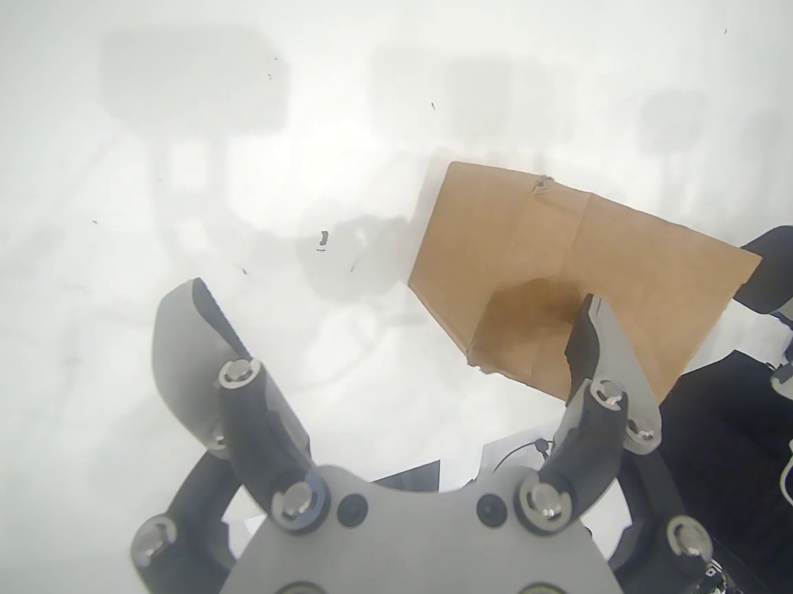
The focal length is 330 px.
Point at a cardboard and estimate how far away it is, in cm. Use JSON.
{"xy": [514, 248], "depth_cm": 12.1}
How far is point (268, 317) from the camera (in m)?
0.185
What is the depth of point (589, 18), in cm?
18.0
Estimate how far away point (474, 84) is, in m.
0.174
